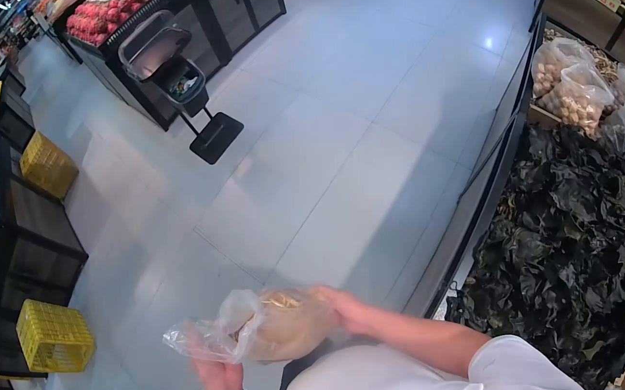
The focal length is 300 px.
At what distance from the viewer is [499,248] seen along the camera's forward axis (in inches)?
24.73

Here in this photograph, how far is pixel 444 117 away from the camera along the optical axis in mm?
1923

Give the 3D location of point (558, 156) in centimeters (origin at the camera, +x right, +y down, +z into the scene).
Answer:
(71.4, -11.7, 64.1)

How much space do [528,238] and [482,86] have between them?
79.04 inches

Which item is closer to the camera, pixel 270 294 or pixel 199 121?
pixel 270 294

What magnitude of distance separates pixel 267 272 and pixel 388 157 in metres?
1.071

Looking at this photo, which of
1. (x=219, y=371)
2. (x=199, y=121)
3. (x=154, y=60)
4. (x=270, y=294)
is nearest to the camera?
(x=219, y=371)

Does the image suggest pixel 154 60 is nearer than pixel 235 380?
No

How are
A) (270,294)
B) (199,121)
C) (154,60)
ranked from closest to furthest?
(270,294) → (154,60) → (199,121)

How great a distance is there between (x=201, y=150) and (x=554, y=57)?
211.3 cm

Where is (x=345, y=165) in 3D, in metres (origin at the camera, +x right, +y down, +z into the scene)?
(0.215, -0.194, 1.937)

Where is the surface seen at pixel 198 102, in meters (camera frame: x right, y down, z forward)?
(-0.668, -0.521, 1.551)

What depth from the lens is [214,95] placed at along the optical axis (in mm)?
2192

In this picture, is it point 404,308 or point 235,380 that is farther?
point 404,308

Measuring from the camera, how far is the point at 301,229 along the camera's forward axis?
181.7 centimetres

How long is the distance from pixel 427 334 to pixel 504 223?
396 millimetres

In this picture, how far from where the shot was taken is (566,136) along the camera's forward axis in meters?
0.631

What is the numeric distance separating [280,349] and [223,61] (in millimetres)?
2418

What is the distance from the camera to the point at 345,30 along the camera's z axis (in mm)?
2324

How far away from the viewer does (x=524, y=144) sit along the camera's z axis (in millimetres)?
719

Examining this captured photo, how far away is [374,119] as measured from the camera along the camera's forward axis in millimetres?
1982

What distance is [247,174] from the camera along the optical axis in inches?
76.79

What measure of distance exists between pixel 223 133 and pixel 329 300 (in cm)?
176.9
